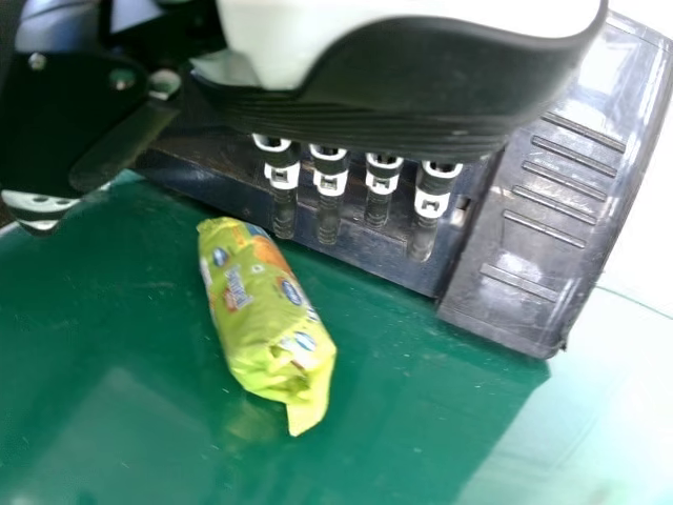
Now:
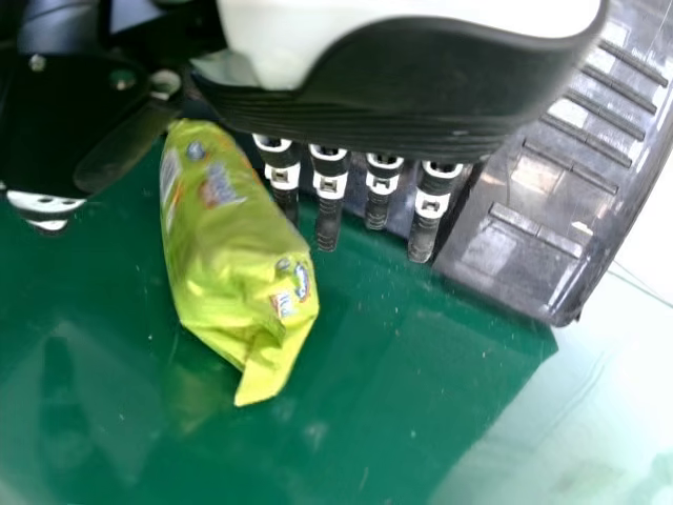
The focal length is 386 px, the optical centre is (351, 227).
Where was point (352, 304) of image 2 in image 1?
[372, 352]
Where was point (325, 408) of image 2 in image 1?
[354, 430]
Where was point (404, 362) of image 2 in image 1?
[412, 395]
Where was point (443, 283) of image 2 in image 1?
[446, 329]
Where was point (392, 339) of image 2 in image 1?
[403, 378]
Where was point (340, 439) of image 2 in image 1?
[365, 450]
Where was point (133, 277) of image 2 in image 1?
[207, 343]
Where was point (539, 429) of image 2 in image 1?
[520, 442]
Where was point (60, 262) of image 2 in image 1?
[150, 335]
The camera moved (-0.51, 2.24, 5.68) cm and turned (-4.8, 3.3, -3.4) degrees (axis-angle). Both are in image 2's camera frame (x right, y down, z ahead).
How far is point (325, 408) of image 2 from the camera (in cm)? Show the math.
In image 1: (354, 430)
Lens distortion: too large to triangulate
Depth by eye ≈ 12.3 cm
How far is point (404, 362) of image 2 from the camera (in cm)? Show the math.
In image 1: (412, 395)
Lens distortion: too large to triangulate
Depth by eye ≈ 15.9 cm
